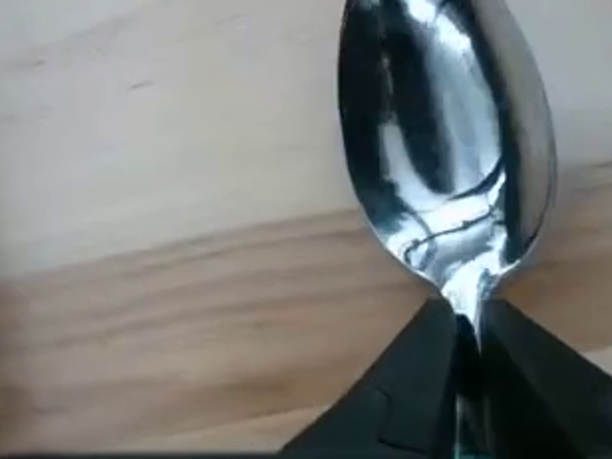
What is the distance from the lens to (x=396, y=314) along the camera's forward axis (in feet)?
0.398

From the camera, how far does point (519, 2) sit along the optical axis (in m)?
0.117

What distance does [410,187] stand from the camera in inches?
4.25

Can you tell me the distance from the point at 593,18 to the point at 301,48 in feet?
0.186

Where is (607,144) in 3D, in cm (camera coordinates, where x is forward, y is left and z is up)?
(11.2, -5.6, 1.6)

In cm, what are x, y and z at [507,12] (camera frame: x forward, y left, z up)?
(10.7, -3.5, 3.8)

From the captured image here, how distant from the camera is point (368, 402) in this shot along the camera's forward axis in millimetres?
70

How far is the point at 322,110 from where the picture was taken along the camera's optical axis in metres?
0.127

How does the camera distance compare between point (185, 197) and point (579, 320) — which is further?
point (185, 197)

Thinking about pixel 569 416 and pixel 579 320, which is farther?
pixel 579 320

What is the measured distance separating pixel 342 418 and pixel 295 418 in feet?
0.203

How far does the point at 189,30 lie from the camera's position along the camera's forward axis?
13.5 cm

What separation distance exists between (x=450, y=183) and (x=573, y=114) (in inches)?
1.19

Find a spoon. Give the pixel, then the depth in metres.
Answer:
(442, 114), 0.105 metres

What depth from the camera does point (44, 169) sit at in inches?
5.62

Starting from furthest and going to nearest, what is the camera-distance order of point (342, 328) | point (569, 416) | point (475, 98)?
point (342, 328)
point (475, 98)
point (569, 416)

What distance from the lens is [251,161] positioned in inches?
5.14

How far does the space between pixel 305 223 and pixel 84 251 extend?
0.152ft
